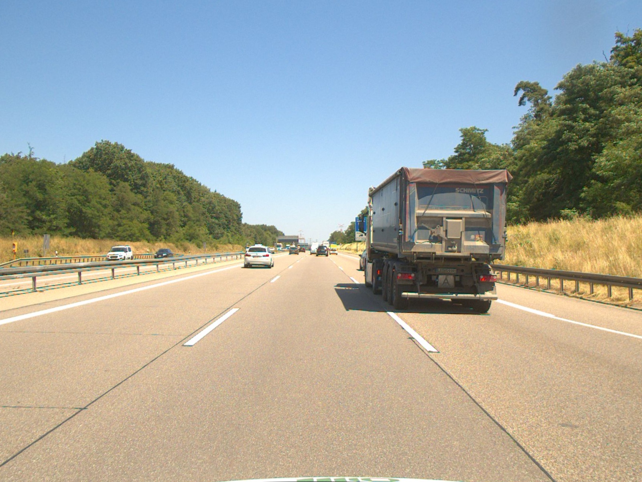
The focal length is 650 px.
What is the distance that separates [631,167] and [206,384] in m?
39.4

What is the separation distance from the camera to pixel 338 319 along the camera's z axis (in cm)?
1373

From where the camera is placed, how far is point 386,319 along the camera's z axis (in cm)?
1393

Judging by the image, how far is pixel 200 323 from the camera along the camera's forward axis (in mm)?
12516

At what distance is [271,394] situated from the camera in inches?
261

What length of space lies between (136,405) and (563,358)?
6.07 meters

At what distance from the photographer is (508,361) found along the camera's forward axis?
8.92 meters

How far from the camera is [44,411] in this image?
567 cm

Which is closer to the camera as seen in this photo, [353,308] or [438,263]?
[438,263]

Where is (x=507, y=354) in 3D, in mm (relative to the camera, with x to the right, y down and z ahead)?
(2704, 1573, 9423)

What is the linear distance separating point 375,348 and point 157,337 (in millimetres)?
3586

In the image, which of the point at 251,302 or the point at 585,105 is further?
the point at 585,105

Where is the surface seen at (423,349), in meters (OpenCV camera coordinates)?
(1.56, 1.57, 9.88)

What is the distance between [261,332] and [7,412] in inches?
229

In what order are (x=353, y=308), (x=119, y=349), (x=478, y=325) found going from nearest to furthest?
(x=119, y=349), (x=478, y=325), (x=353, y=308)

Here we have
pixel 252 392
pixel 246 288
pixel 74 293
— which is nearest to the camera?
pixel 252 392

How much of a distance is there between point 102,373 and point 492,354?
5.33 m

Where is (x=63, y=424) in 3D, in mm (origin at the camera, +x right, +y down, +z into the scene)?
(-2124, 1445, 5339)

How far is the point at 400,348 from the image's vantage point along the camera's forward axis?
9815 mm

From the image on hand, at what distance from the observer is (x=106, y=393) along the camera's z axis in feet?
21.7

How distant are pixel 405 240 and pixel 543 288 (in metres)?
13.2

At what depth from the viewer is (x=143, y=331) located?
37.2 ft

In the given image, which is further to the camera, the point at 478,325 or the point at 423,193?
the point at 423,193
